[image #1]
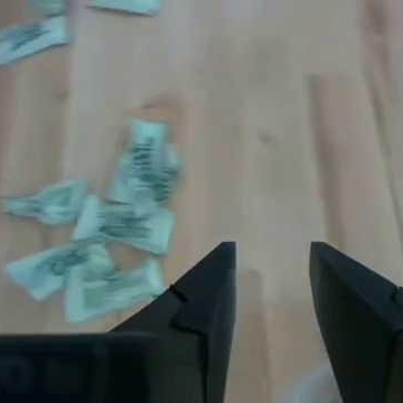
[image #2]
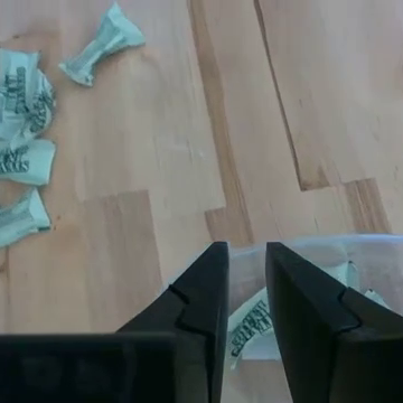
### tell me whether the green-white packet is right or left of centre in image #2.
left

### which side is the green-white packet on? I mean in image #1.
left

